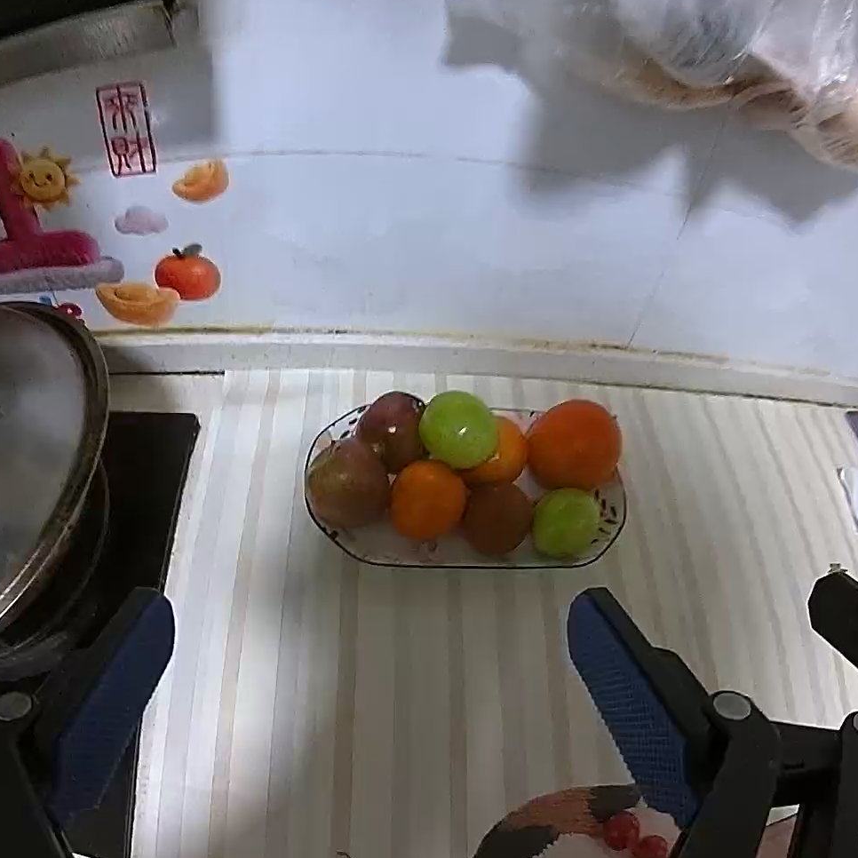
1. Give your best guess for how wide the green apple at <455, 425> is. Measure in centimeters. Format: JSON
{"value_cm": 6}
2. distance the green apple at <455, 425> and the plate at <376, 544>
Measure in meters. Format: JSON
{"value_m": 0.11}
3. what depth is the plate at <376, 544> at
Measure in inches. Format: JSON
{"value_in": 16}
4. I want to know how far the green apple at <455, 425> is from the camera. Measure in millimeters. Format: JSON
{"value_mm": 391}
